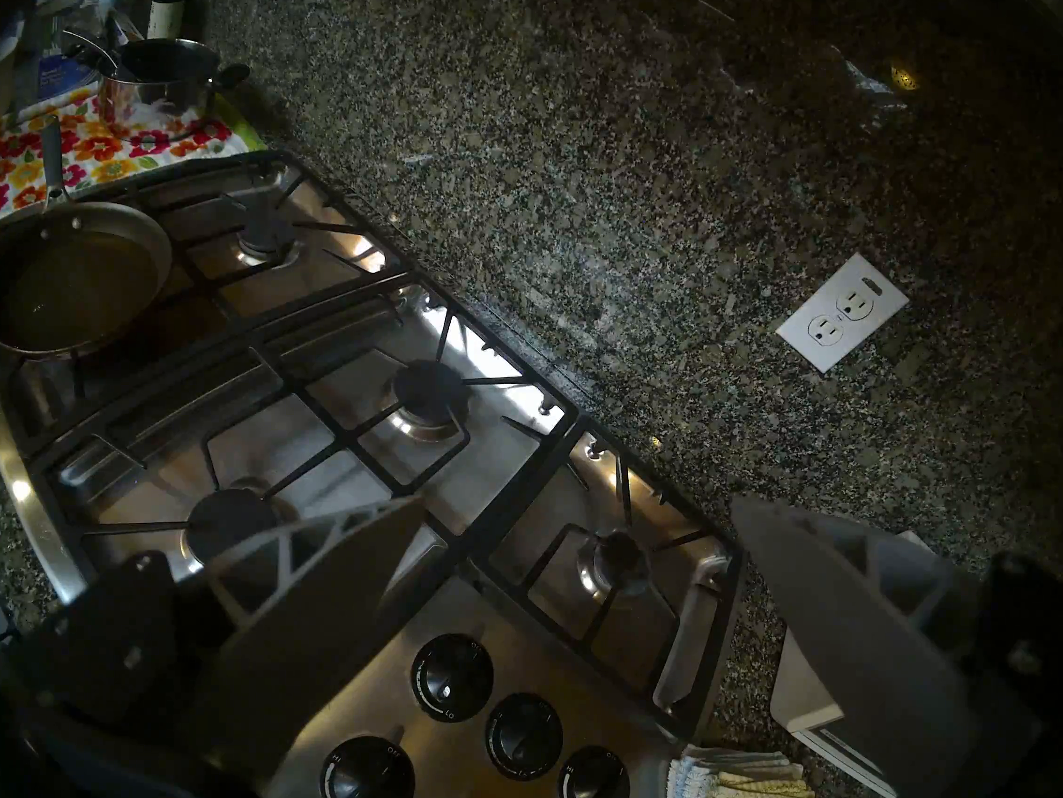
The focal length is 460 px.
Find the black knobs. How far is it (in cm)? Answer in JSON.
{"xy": [451, 676], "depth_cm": 34.0}
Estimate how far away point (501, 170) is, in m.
0.55
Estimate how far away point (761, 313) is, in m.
0.48
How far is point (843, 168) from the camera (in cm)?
37.9
